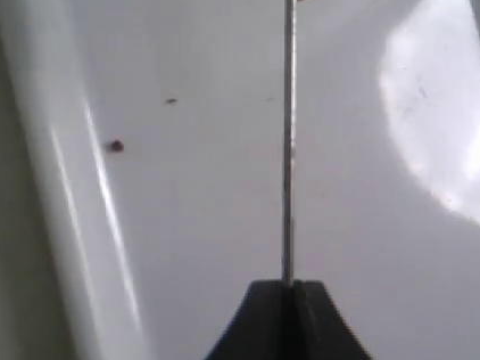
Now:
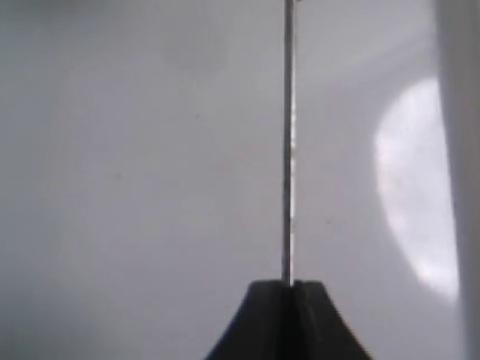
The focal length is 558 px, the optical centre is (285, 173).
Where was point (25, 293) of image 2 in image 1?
out of view
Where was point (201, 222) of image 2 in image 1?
[334, 277]
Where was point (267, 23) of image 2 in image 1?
[341, 96]
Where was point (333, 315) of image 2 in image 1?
on the gripper
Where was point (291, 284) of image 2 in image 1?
on the gripper
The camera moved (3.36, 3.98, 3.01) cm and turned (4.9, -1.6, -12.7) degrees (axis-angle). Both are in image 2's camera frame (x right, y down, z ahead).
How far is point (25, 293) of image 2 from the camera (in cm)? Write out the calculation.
Match in image 1: out of view, so can't triangulate
Depth ≈ 12.8 cm
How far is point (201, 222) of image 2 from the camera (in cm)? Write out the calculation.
Match in image 1: (334, 277)
Lens distortion: small
With the camera's turn undone = (334, 277) rotated by (-4.9, 1.6, 12.7) degrees = (321, 337)
Parallax in x = 321 − 201 = 120 px
Pixels from centre = 321 − 285 = 36 px
Depth = (focal length × move right − pixels from centre × move ahead) ÷ parallax = (558 × 3.36 − 36 × 3.01) ÷ 120 = (1874.88 − 108.36) ÷ 120 = 1766.52 ÷ 120 = 14.7 cm
